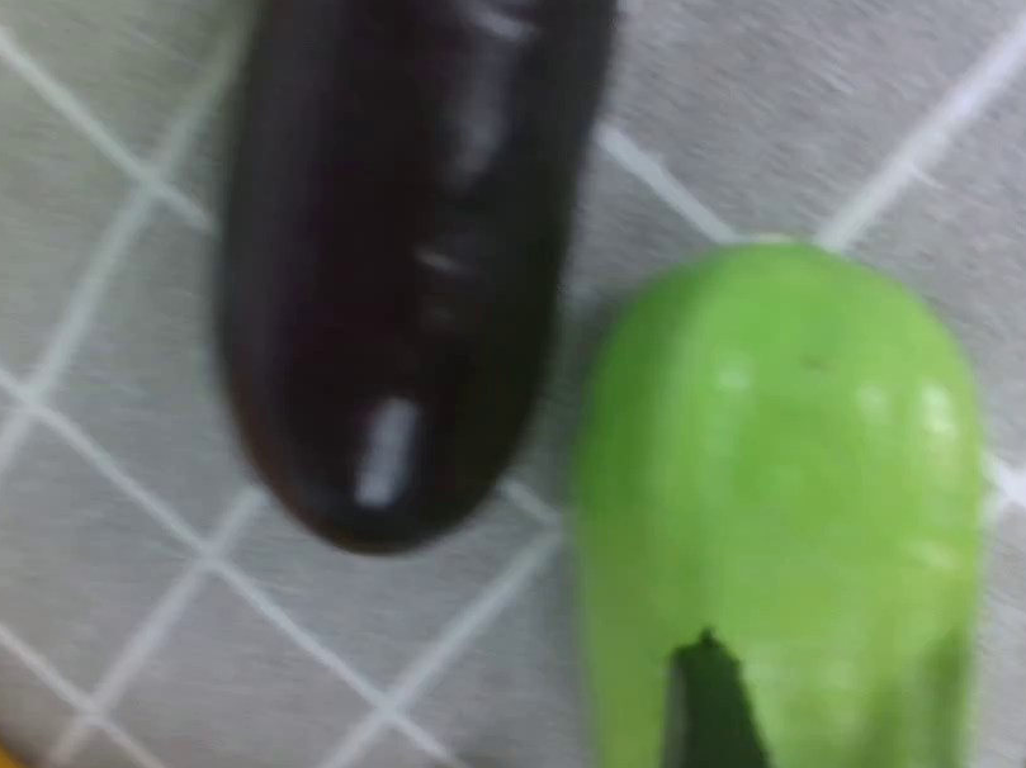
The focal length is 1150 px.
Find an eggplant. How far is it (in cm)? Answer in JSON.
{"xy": [403, 256], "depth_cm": 12.6}
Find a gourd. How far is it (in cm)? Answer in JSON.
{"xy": [781, 422], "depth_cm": 12.4}
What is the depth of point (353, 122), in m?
0.121
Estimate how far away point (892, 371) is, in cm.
12.2
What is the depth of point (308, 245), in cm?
12.8
